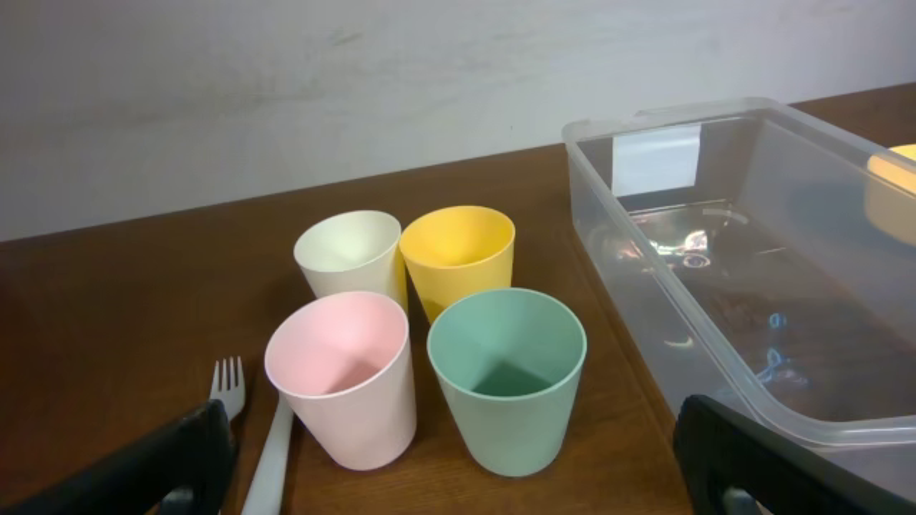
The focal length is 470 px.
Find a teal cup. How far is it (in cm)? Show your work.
Position in the image: (507, 335)
Endpoints: (485, 292), (552, 460)
Size in the image = √((552 - 485)² + (460 - 292)²) = 181 px
Actual size ≈ 9.8 cm
Depth = focal length × actual size / size in the image = 470 × 9.8 / 181 = 25.4 cm
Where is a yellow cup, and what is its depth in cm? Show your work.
Position in the image: (460, 238)
Endpoints: (411, 274), (514, 232)
Size in the image = √((514 - 411)² + (274 - 232)²) = 111 px
Actual size ≈ 7.4 cm
Depth = focal length × actual size / size in the image = 470 × 7.4 / 111 = 31.3 cm
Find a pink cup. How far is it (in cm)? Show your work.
Position in the image: (338, 366)
Endpoints: (331, 295), (348, 467)
Size in the image = √((348 - 331)² + (467 - 295)²) = 173 px
Actual size ≈ 9.8 cm
Depth = focal length × actual size / size in the image = 470 × 9.8 / 173 = 26.6 cm
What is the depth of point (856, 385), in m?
0.276
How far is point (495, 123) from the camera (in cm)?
60.2
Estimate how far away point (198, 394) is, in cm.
33.5
